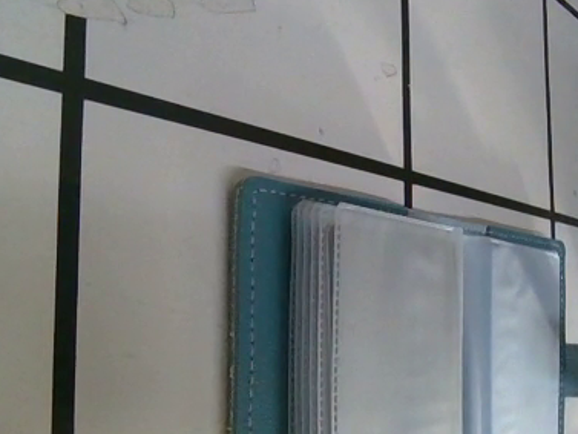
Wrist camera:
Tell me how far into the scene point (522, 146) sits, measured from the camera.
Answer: Maybe 232 mm.
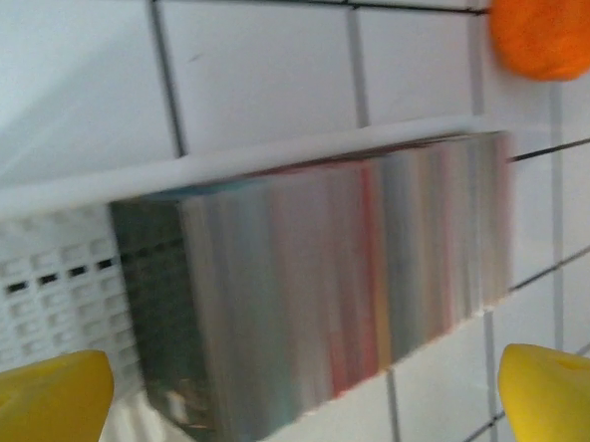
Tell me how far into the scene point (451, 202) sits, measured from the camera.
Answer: Maybe 166 mm.
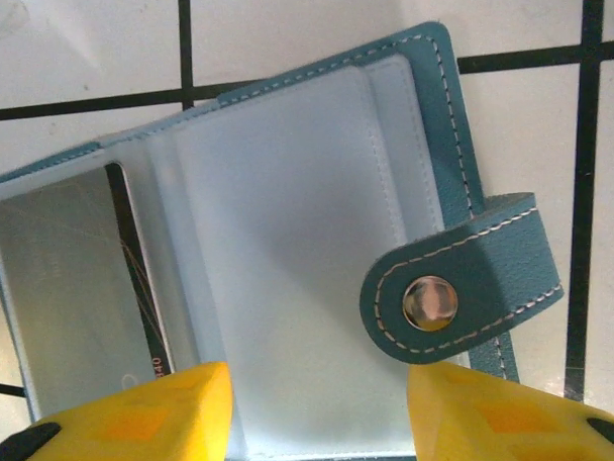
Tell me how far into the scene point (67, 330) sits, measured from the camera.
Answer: Maybe 122 mm.
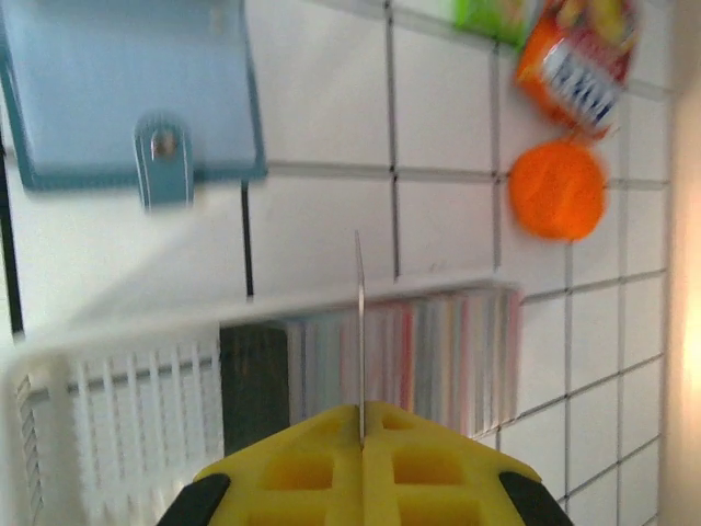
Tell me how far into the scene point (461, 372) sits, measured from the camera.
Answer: Maybe 238 mm.
